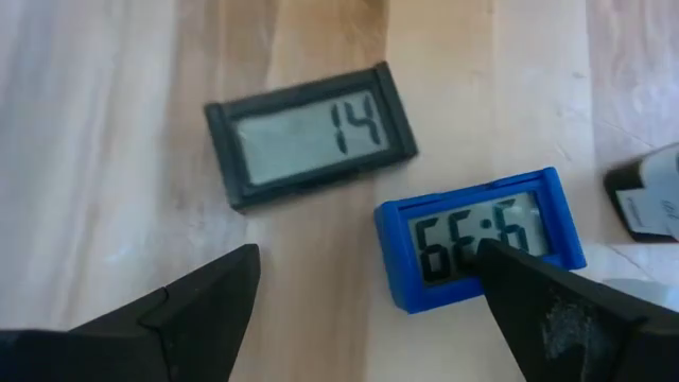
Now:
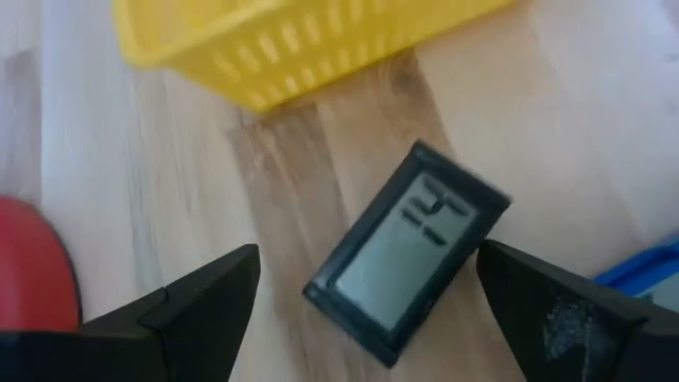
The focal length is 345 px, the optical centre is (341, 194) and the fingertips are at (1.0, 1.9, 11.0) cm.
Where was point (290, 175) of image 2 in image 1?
[227, 26]
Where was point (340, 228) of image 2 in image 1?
[257, 88]
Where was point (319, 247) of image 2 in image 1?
[228, 96]
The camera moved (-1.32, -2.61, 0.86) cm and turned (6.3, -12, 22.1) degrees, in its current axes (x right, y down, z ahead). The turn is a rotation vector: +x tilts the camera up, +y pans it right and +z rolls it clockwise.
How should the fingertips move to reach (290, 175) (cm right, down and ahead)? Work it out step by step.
Same point in image 1: (227, 26)
Lens distortion: small
Without the rotation = (227, 26) rotated by (-6.3, 12, -22.1) degrees = (262, 114)
Shift in y = 114 - 175 = -61 px
Pixels from centre = 114 - 194 = -80 px
Depth = (focal length * move down - pixels from centre * move ahead) / shift = (345 * (-2.61) - (-80) * 0.86) / (-61) = (-900.45 - (-68.8)) / (-61) = -831.65 / (-61) = 13.6 cm
Right of the camera = (x - centre x) * depth / focal length = (290 - 341) * 13.6 / 345 = -2.0 cm
Down from the camera = (y - centre y) * depth / focal length = (175 - 194) * 13.6 / 345 = -0.7 cm
From the fingertips = (right, down, depth) - fingertips = (-2.0, -0.7, 13.6) - (1.0, 1.9, 11.0) = (-3.0, -2.6, 2.6) cm
Is that point where the fingertips would close? no
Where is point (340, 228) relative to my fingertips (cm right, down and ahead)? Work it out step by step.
Same point in image 1: (257, 88)
Lens distortion: small
Without the rotation = (257, 88) rotated by (-6.3, 12, -22.1) degrees = (306, 154)
Shift in y = 154 - 228 = -74 px
Pixels from centre = 154 - 194 = -40 px
Depth = (focal length * move down - pixels from centre * move ahead) / shift = (345 * (-2.61) - (-40) * 0.86) / (-74) = (-900.45 - (-34.4)) / (-74) = -866.05 / (-74) = 11.7 cm
Right of the camera = (x - centre x) * depth / focal length = (340 - 341) * 11.7 / 345 = 0.0 cm
Down from the camera = (y - centre y) * depth / focal length = (228 - 194) * 11.7 / 345 = 1.2 cm
From the fingertips = (right, down, depth) - fingertips = (0.0, 1.2, 11.7) - (1.0, 1.9, 11.0) = (-1.0, -0.7, 0.7) cm
Is that point where the fingertips would close? maybe
